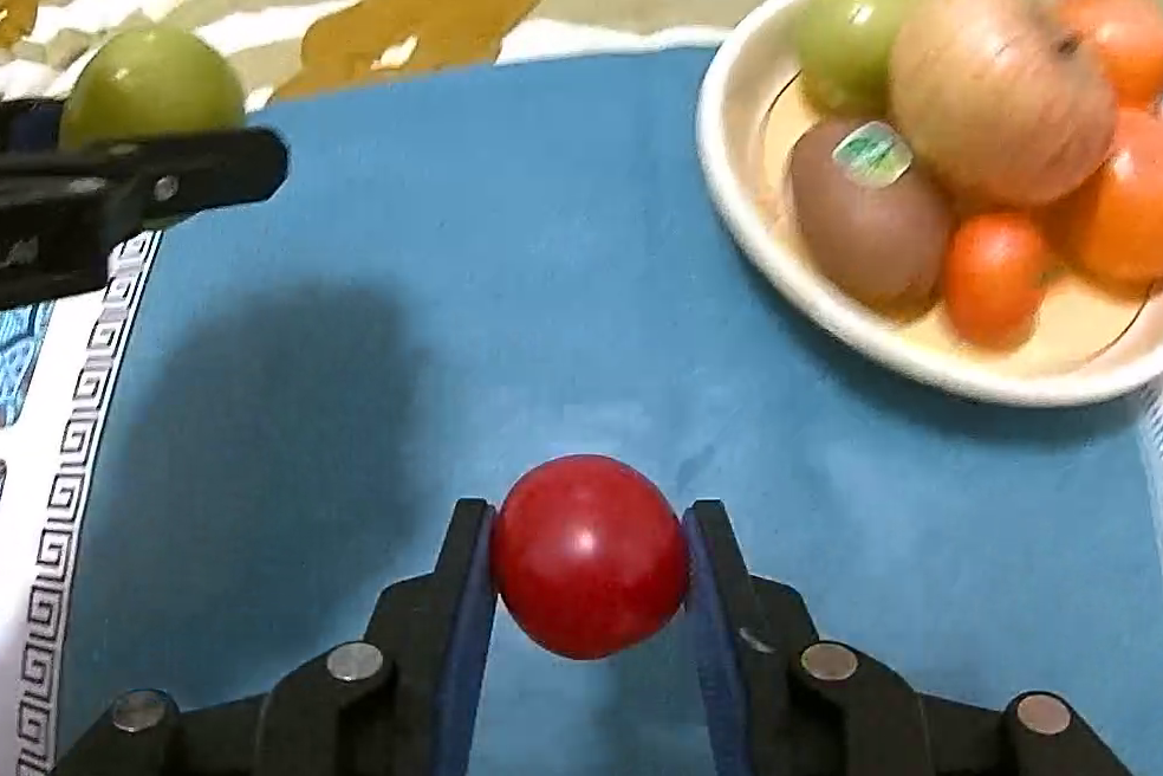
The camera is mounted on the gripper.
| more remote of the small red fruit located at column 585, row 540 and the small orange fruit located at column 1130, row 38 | The small orange fruit |
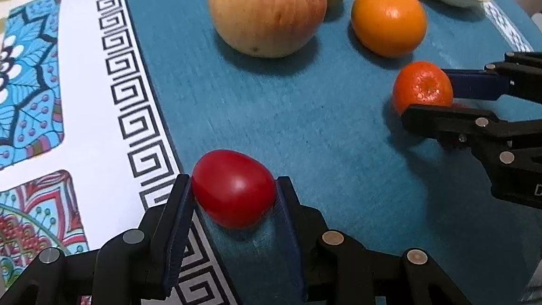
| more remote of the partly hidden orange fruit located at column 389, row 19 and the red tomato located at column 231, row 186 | The partly hidden orange fruit |
